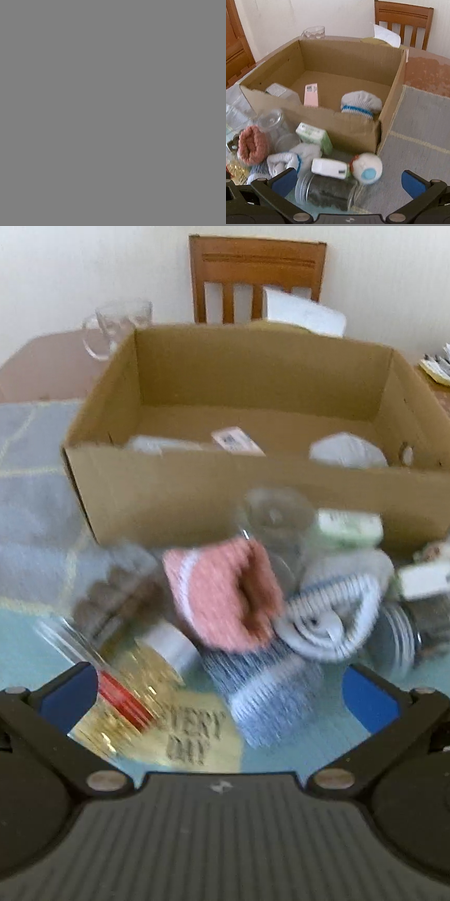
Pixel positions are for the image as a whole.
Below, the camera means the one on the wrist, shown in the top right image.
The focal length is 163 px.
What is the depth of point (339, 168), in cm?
19.8
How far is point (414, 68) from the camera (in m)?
0.441
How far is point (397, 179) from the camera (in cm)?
24.3
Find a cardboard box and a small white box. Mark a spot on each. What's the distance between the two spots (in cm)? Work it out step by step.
Cardboard box: pixel (355, 127), depth ≈ 20.1 cm
Small white box: pixel (329, 168), depth ≈ 20.0 cm
Gap across the image ≈ 6.1 cm
Depth gap = 20.1 − 20.0 = 0.1 cm
Total distance = √(gap across the image² + depth gap²) = √(6.1² + 0.1²) = 6.1 cm
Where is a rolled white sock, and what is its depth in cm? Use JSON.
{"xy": [308, 154], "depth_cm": 21.6}
